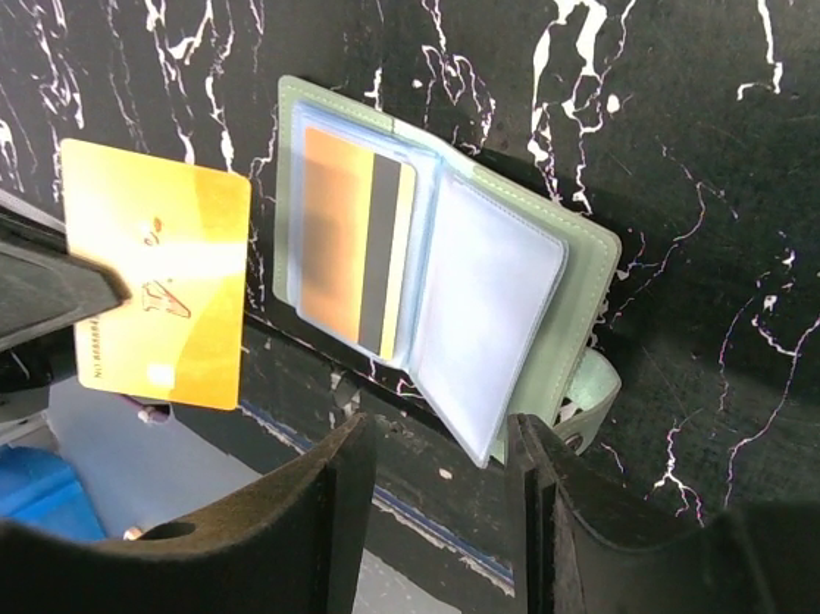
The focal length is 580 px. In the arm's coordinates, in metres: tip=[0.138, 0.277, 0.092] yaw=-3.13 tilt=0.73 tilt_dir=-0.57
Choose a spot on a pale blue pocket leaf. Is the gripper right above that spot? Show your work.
Pale blue pocket leaf: pixel (493, 331)
Where the gripper would land: (551, 339)
Gap right in the picture ≈ -0.024 m
Gap up in the picture ≈ -0.005 m
Picture right, in the arm's axes = (cos(yaw), sin(yaw)) = (cos(-3.13), sin(-3.13)) = (-1.000, -0.012)
Picture up, in the arm's axes = (-sin(yaw), cos(yaw)) = (0.012, -1.000)
Move = gap right × picture right + gap up × picture up = -0.024 × (-1.000, -0.012) + (-0.005) × (0.012, -1.000) = (0.024, 0.005) m
Goal = tip + move = (0.138, 0.277) + (0.024, 0.005) = (0.162, 0.282) m
Length of the move = √(0.024² + 0.005²) = 0.025 m
Lined up (within 0.02 m)? 0.025 ≥ 0.02, so no
